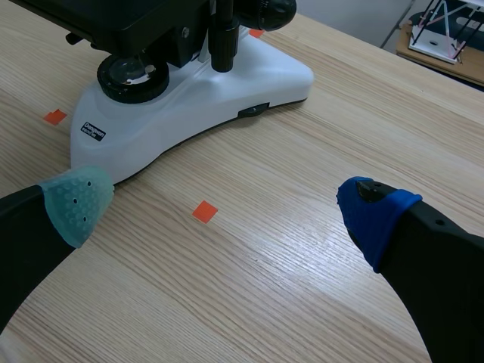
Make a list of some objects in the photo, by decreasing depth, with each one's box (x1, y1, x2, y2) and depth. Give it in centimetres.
- white metal frame: [408, 0, 484, 64]; 99.4 cm
- orange square sticker: [44, 109, 67, 126]; 34.3 cm
- orange square sticker: [192, 200, 218, 224]; 30.5 cm
- white and black microscope: [12, 0, 314, 183]; 30.3 cm

